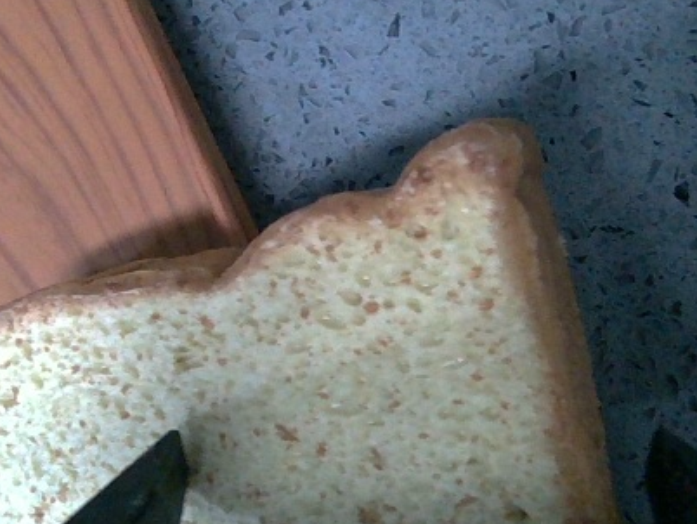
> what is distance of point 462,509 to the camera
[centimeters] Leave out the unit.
8.3
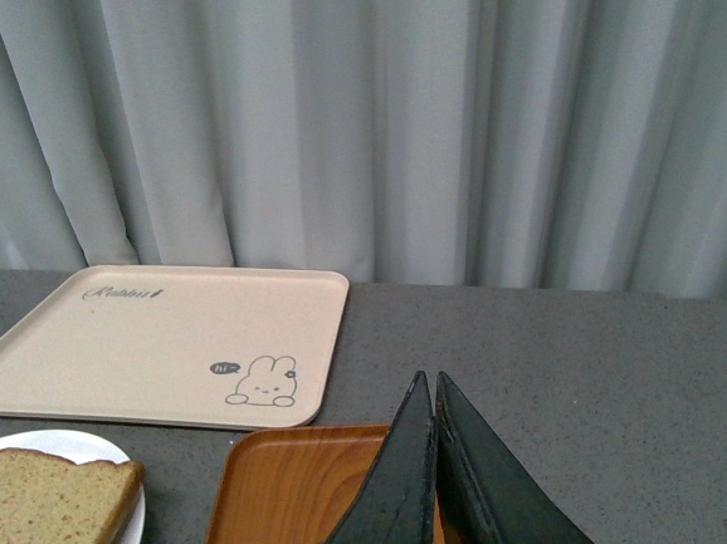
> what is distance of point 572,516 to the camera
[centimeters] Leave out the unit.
37.5
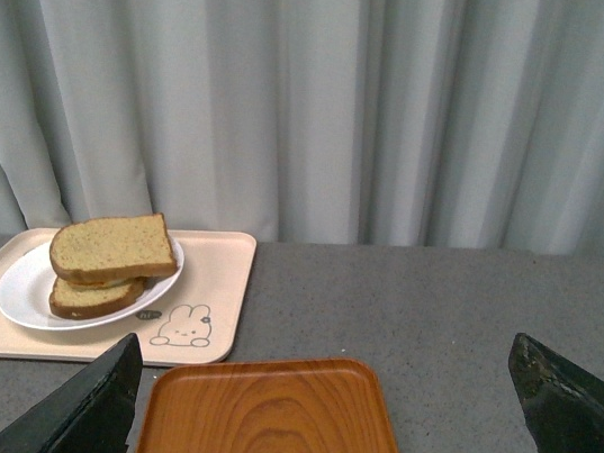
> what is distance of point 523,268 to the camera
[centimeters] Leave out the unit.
63.3
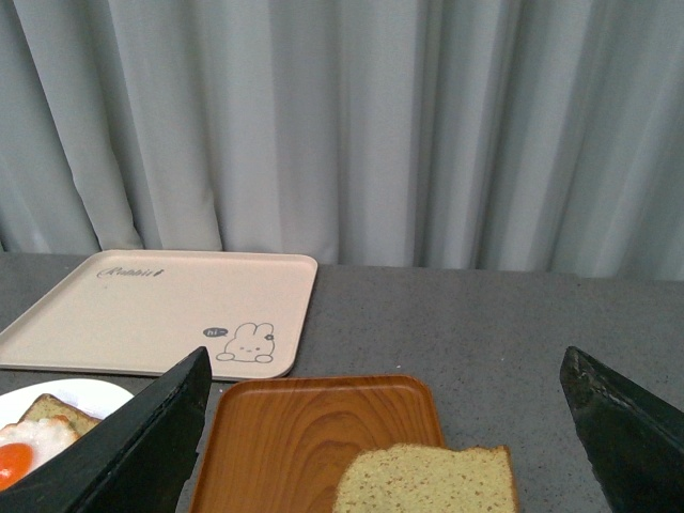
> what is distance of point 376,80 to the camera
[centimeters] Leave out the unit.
55.4
